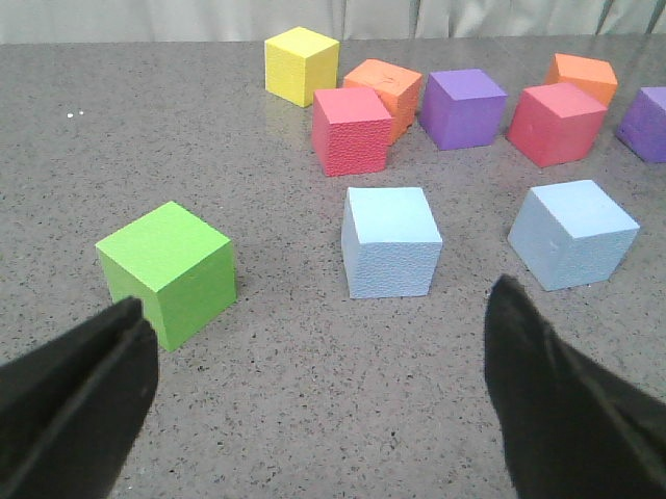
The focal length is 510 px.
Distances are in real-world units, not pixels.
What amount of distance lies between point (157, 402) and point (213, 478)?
60 mm

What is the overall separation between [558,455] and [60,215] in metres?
0.436

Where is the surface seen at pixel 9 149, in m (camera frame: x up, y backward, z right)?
(0.073, -0.486, -0.306)

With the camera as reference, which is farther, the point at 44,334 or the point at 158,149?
the point at 158,149

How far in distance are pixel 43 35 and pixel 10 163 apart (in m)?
0.264

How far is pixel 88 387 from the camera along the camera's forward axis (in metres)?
0.077

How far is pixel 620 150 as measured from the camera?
566 millimetres

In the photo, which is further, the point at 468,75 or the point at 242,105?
the point at 242,105

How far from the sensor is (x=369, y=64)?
0.543 meters

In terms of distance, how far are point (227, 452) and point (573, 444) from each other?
257mm

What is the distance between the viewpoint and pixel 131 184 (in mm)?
462

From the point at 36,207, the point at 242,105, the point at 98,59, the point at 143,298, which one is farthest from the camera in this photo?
the point at 98,59

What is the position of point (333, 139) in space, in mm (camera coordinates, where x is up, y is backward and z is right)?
(79, -464, 0)

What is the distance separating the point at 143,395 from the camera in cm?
9.5

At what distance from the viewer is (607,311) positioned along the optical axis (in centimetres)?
39.2

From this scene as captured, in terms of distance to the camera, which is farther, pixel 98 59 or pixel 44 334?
pixel 98 59

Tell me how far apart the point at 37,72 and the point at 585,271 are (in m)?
0.613

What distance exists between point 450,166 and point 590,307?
0.629 ft

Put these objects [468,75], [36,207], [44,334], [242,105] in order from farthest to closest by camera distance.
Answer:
1. [242,105]
2. [468,75]
3. [36,207]
4. [44,334]

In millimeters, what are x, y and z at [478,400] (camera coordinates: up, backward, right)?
(-112, -330, 93)

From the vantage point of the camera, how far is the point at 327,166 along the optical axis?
48.4 centimetres

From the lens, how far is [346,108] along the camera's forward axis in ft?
1.542

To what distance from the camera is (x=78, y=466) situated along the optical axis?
0.246 feet
